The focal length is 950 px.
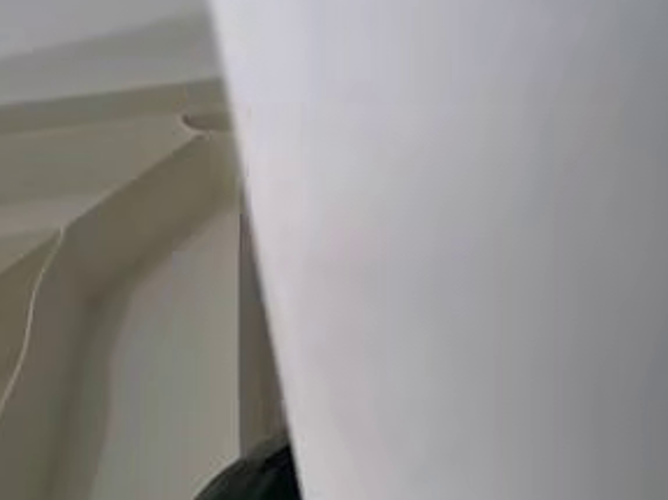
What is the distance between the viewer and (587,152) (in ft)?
0.176

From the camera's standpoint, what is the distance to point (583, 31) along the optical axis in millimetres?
52

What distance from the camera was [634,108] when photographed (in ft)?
0.171

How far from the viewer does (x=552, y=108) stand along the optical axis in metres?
0.054

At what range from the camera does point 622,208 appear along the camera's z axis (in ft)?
0.177

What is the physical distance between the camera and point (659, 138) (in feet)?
0.171
